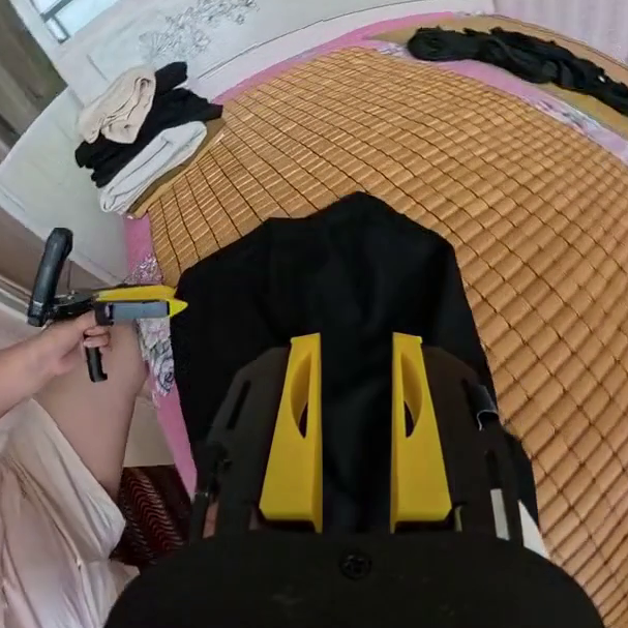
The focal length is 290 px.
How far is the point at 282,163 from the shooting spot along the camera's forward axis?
519 mm

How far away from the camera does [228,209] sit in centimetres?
50.6

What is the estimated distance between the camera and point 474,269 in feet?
1.032

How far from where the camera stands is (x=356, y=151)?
471 millimetres

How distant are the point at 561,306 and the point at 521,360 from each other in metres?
0.089

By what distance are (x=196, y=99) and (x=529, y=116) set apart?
737 millimetres

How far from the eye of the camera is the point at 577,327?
24.3 cm

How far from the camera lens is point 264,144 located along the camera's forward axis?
1.897ft

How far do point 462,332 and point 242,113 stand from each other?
809mm

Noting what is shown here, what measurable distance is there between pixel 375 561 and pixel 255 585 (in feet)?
0.074

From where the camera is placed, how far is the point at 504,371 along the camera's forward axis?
0.841 feet

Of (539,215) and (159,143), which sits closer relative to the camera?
(539,215)

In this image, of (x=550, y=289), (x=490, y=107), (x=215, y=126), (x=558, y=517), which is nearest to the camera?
(x=558, y=517)

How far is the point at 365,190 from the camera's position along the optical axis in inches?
16.55

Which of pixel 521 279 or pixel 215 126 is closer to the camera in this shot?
pixel 521 279

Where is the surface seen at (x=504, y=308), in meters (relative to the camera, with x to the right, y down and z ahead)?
(0.212, -0.009, 0.283)

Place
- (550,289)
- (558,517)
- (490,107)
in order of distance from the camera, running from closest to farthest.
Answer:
(558,517) < (550,289) < (490,107)

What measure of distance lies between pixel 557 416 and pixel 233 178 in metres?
0.647

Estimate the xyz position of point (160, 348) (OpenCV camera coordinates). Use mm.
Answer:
(-240, 49, 425)

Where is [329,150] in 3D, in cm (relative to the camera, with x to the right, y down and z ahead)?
(2.1, -30.0, 49.5)

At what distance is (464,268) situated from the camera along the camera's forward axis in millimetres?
319

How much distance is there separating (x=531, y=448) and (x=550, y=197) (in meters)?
0.353

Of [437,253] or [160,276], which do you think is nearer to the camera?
[437,253]
